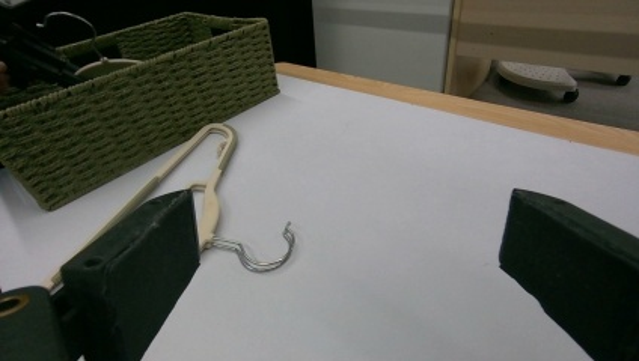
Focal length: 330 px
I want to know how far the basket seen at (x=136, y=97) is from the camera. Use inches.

Roughly 15.9 inches from the viewpoint.

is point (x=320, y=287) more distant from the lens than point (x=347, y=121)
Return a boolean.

false

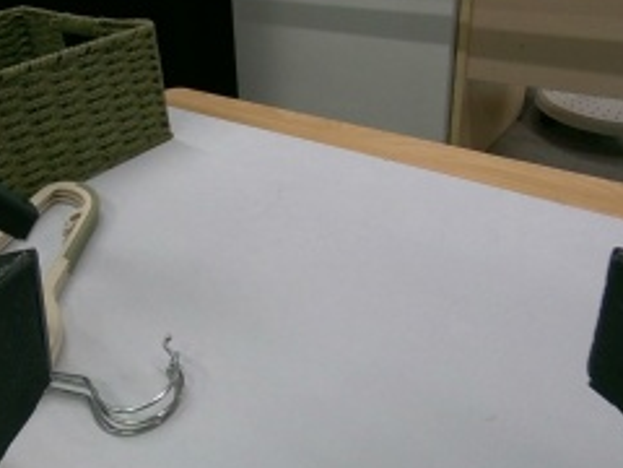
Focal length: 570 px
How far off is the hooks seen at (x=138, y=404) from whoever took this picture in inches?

The hooks seen at (x=138, y=404) sit about 11.8 inches away.

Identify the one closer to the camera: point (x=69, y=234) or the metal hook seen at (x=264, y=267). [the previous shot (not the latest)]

The metal hook seen at (x=264, y=267) is the nearer one.

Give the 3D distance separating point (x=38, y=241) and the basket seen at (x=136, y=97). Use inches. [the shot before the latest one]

I'd say 7.6 inches.

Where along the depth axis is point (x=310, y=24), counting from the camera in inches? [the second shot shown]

66.0 inches.

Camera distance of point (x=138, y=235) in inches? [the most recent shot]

Its depth is about 17.3 inches.

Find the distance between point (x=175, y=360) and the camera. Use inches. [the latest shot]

Around 12.8 inches.

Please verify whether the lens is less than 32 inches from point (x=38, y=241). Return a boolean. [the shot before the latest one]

true

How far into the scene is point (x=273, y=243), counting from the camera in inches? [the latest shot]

The depth is 16.7 inches.

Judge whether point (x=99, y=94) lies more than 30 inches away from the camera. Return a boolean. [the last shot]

false

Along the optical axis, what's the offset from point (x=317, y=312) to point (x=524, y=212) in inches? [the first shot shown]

Close to -6.4 inches.

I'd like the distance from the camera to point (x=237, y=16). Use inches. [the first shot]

Somewhere near 49.6 inches.

